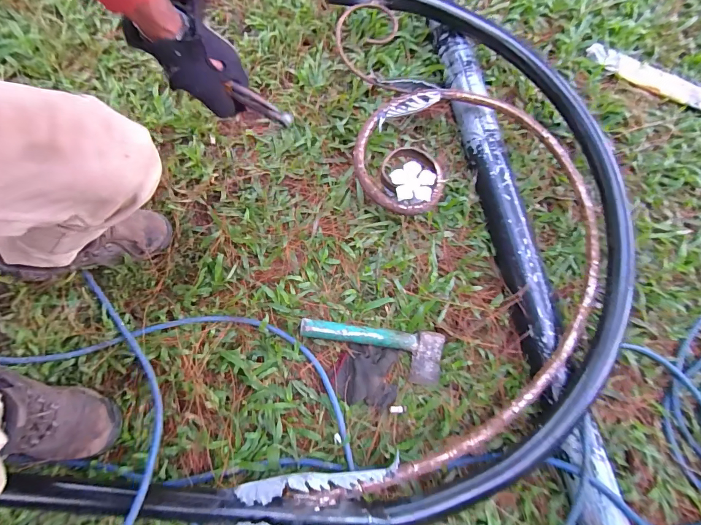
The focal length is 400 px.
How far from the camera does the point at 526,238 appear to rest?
0.723 m

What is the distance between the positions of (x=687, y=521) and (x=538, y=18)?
1029 millimetres

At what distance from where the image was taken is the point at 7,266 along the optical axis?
24.15 inches

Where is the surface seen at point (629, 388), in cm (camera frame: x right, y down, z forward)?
(49.6, 22.3, 70.7)

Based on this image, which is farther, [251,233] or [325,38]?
[325,38]

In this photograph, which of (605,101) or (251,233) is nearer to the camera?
(251,233)

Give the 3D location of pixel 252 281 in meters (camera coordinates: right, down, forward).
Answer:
(-0.183, 0.035, 0.746)

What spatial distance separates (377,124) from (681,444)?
2.610 feet

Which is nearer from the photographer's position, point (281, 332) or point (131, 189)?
point (131, 189)

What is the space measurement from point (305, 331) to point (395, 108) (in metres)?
0.457

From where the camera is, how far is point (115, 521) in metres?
0.638

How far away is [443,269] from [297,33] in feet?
2.012

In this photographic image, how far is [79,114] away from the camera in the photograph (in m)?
0.378

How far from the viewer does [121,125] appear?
16.30 inches

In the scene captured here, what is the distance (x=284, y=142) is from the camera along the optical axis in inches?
32.45

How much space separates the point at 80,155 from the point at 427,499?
0.620 meters

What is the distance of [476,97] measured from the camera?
2.516 ft

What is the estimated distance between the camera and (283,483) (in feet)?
1.918

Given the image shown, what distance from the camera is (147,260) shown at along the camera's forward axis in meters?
0.747

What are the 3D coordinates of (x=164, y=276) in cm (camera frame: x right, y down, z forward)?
(-34.9, 2.6, 74.6)

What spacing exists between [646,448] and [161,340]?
86.6cm

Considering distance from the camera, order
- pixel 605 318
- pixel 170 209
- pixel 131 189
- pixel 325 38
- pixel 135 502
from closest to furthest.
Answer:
1. pixel 131 189
2. pixel 135 502
3. pixel 605 318
4. pixel 170 209
5. pixel 325 38

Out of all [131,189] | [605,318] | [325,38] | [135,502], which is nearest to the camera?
[131,189]
